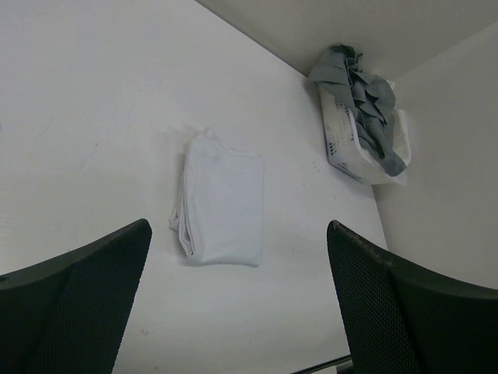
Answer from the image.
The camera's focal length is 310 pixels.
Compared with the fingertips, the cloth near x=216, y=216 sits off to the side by 1.7 inches left.
